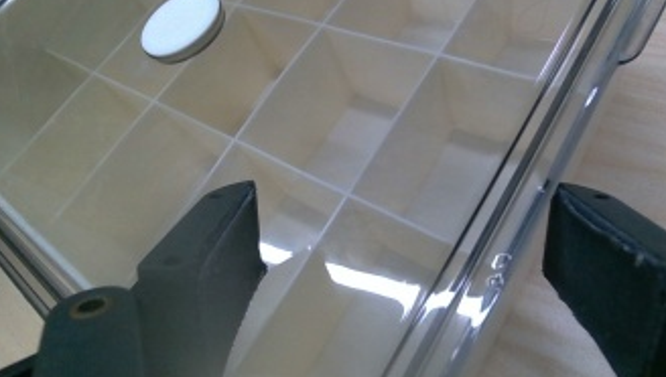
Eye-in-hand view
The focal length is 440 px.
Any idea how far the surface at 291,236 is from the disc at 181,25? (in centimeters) 9.8 centimeters.
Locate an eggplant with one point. I don't see the eggplant anywhere in the frame.
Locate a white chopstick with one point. I can't spot any white chopstick.
